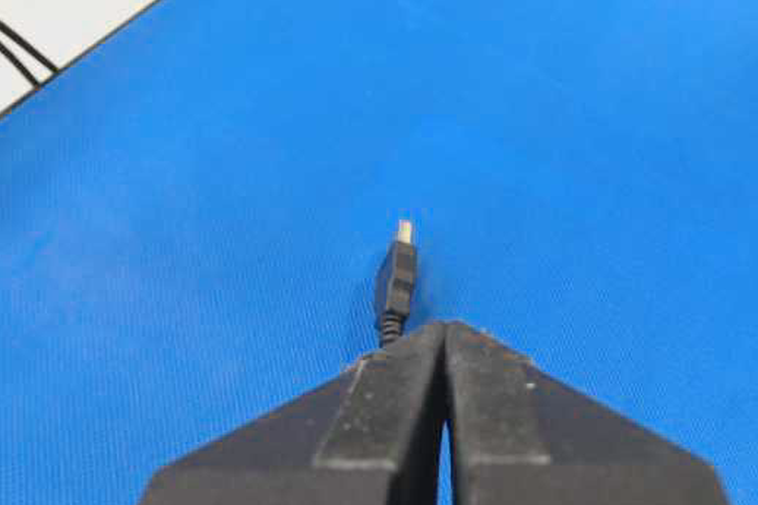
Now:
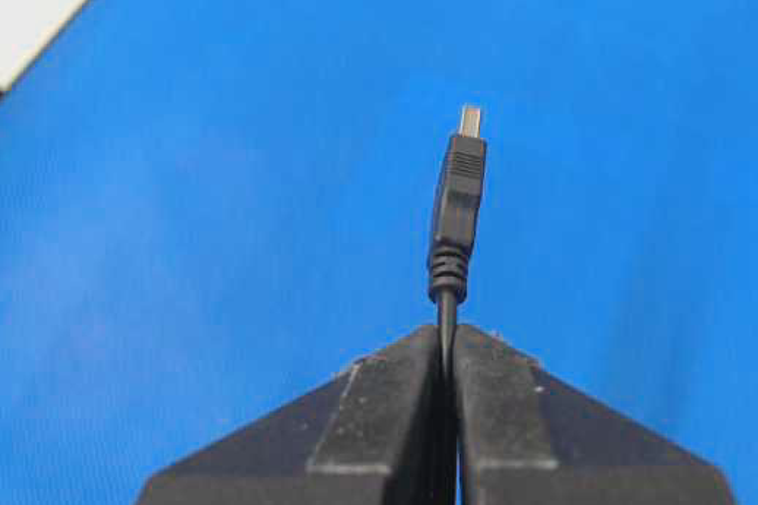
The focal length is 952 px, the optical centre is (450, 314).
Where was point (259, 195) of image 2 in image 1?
[283, 187]
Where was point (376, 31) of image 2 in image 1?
[400, 79]
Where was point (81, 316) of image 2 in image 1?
[109, 255]
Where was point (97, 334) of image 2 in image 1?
[122, 272]
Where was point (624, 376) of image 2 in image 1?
[588, 383]
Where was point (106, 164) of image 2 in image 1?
[148, 139]
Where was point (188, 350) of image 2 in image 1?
[203, 298]
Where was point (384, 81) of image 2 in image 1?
[402, 118]
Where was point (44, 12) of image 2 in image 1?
[108, 13]
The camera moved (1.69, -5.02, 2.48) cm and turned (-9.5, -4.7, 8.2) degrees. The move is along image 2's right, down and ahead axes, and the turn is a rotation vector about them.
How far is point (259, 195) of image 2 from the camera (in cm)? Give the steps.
Match in image 1: (283, 187)
Lens distortion: small
With the camera's turn undone = (283, 187) rotated by (9.5, 4.7, -8.2) degrees = (330, 45)
Parallax in y = 45 − 195 = -150 px
Pixels from centre = 45 − 314 = -269 px
Depth = (focal length × move down − pixels from centre × move ahead) / parallax = (952 × (-5.02) − (-269) × 2.48) / (-150) = (-4779.04 − (-667.12)) / (-150) = -4111.92 / (-150) = 27.4 cm
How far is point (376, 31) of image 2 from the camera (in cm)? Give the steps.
Match in image 1: (400, 79)
Lens distortion: small
With the camera's turn undone = (400, 79) rotated by (9.5, 4.7, -8.2) degrees = (431, -91)
Parallax in y = -91 − 31 = -122 px
Pixels from centre = -91 − 314 = -405 px
Depth = (focal length × move down − pixels from centre × move ahead) / parallax = (952 × (-5.02) − (-405) × 2.48) / (-122) = (-4779.04 − (-1004.4)) / (-122) = -3774.64 / (-122) = 30.9 cm
